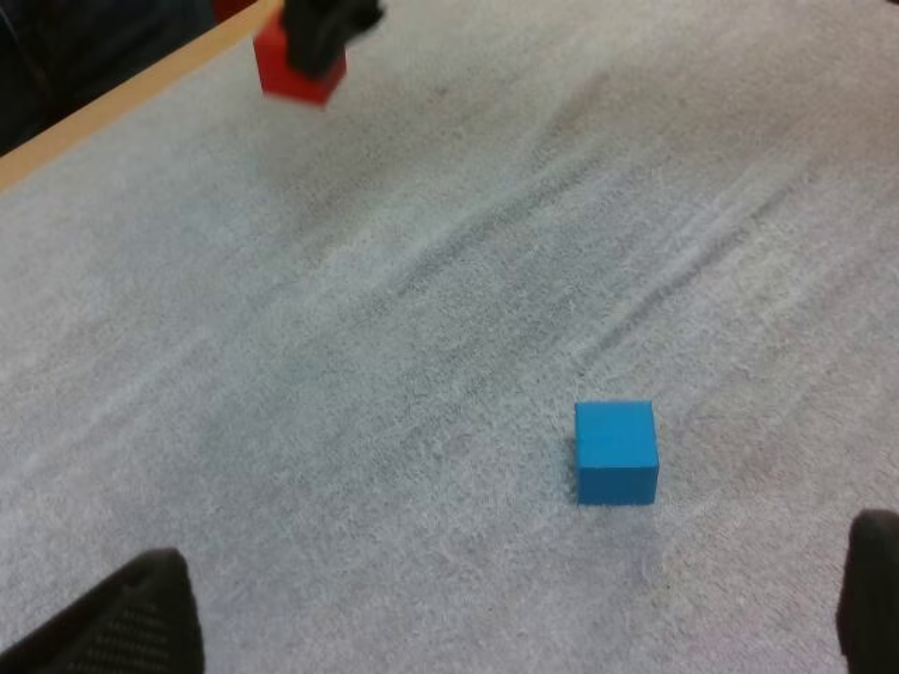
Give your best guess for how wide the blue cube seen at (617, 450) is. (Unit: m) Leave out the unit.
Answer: 0.039
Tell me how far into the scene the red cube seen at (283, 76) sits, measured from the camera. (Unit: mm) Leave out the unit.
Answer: 499
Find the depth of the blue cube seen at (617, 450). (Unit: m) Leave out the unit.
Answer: 0.399
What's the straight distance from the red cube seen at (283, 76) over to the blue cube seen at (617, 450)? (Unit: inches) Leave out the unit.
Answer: 11.4
